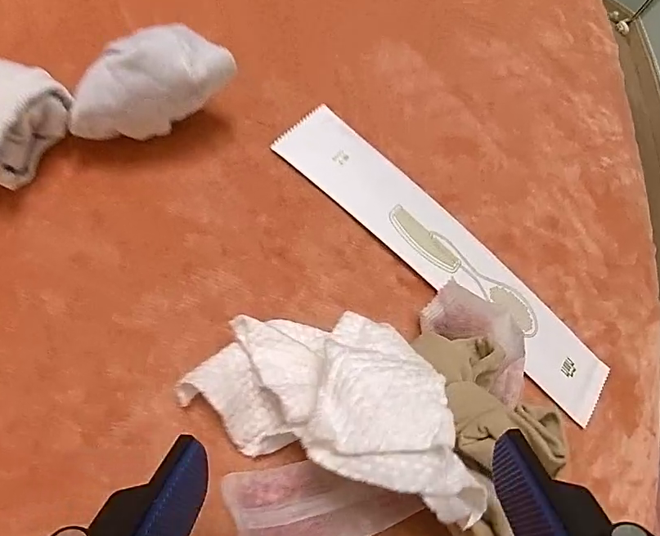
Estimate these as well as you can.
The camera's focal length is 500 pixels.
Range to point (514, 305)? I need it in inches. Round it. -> 10 in
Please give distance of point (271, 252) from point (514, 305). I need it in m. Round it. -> 0.13 m
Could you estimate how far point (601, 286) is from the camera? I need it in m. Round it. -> 0.29 m
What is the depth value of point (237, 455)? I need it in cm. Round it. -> 19 cm
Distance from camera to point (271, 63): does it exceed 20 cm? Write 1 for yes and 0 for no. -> 1
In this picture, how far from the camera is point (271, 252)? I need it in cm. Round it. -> 23 cm
